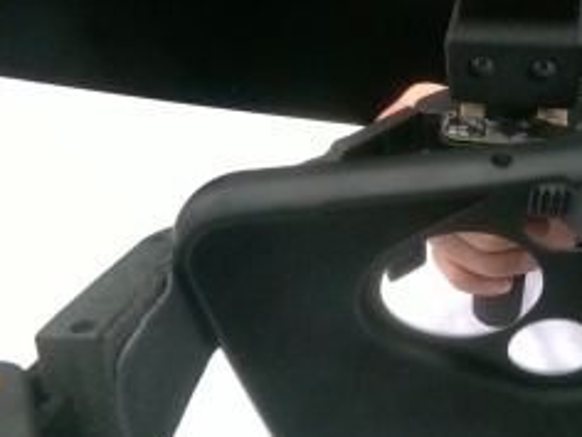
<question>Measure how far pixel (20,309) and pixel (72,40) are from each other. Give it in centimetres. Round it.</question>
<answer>105 cm.</answer>
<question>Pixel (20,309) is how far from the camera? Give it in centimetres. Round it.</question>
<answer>29 cm.</answer>
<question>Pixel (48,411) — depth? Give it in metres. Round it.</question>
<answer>0.07 m.</answer>
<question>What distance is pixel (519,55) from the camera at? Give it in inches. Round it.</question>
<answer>6 in.</answer>
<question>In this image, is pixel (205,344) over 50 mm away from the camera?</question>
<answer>Yes.</answer>
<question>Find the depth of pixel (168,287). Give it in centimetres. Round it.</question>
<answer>8 cm.</answer>
